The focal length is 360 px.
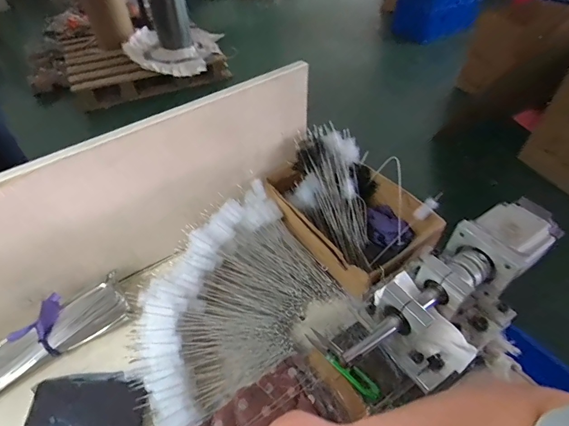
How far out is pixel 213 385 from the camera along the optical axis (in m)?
0.493

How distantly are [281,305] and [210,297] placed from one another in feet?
0.388

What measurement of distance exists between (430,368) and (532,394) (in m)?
0.117

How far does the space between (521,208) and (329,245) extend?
0.263 m

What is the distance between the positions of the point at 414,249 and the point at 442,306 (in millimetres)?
119

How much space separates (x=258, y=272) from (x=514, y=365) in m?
0.399

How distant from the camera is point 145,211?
566mm

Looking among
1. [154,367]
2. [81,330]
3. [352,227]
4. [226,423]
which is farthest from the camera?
[352,227]

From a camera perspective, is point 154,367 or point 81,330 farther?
point 81,330

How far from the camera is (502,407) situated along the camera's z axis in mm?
354

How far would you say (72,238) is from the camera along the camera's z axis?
531 mm

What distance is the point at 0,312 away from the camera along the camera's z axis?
51.5 centimetres

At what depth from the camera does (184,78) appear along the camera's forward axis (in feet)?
8.686

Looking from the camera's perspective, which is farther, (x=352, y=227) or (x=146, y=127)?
(x=352, y=227)

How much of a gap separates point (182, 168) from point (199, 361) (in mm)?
297

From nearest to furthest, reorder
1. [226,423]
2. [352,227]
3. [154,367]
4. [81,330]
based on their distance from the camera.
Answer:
[226,423] < [154,367] < [81,330] < [352,227]

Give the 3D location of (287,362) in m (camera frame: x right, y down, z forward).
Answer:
(0.003, 0.203, 0.477)

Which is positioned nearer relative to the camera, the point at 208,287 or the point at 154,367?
the point at 154,367

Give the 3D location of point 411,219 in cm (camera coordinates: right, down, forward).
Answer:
(22.8, 1.3, 66.1)

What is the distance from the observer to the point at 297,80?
613 millimetres

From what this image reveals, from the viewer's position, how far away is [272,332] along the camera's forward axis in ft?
1.812

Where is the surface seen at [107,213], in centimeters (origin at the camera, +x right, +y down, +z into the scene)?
(-27.8, 0.0, 53.9)

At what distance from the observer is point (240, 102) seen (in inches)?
22.34
